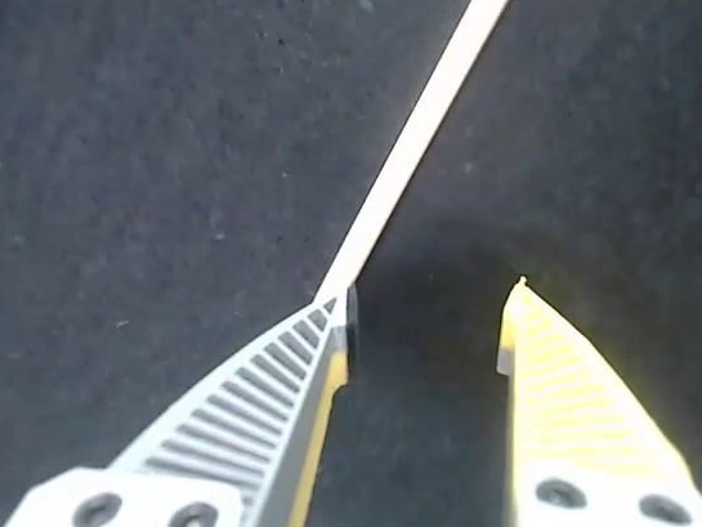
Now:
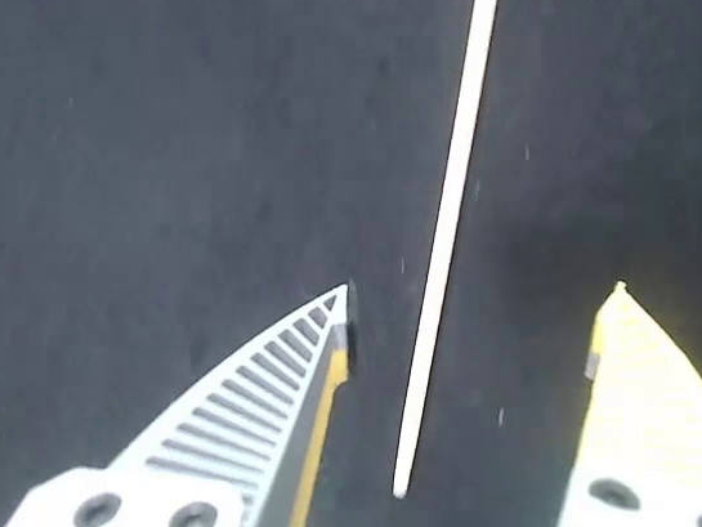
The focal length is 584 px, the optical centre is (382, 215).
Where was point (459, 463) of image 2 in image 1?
out of view
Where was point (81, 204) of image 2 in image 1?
hidden
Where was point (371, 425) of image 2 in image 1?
out of view
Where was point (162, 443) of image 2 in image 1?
on the gripper
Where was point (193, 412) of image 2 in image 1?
on the gripper
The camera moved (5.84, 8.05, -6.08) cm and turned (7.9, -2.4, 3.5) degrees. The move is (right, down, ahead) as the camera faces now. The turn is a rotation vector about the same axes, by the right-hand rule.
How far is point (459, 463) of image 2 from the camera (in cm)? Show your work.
Same point in image 1: out of view, so can't triangulate
Depth by eye ≈ 19.5 cm
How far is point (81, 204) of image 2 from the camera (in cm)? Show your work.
Same point in image 1: hidden, so can't triangulate
Depth by eye ≈ 20.1 cm
